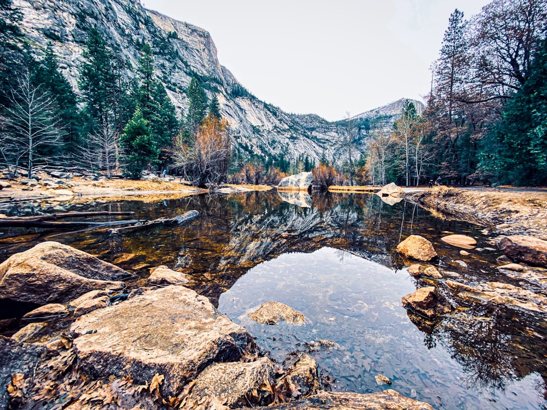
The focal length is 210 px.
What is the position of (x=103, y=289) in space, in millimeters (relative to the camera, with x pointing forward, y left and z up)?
(4016, 3288, -1631)

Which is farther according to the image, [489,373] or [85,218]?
[85,218]

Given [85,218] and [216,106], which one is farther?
[216,106]

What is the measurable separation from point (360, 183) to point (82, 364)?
6575 centimetres

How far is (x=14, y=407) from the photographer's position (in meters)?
1.61

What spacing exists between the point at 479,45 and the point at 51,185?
132ft

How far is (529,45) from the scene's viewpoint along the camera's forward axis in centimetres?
1535

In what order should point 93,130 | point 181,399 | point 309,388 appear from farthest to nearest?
point 93,130 → point 309,388 → point 181,399

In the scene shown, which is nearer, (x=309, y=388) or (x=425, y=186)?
(x=309, y=388)

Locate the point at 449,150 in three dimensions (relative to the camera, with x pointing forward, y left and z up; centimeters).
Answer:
(3114, -2631, 814)

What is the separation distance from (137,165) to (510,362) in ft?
117

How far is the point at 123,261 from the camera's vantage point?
5.70 m

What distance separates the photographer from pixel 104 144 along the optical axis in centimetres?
2805

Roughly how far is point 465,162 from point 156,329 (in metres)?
39.7

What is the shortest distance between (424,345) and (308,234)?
6.76 m

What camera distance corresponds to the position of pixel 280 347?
3.00 meters

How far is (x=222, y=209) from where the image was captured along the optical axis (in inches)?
626

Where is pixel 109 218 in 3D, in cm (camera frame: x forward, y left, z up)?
(1055, 833, -68)

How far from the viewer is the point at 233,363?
2.15 m

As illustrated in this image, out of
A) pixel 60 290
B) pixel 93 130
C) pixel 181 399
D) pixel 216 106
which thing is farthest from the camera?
pixel 216 106

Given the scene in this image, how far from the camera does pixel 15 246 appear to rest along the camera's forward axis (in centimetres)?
621

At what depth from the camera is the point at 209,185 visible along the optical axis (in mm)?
31906

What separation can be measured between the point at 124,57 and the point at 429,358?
106021mm
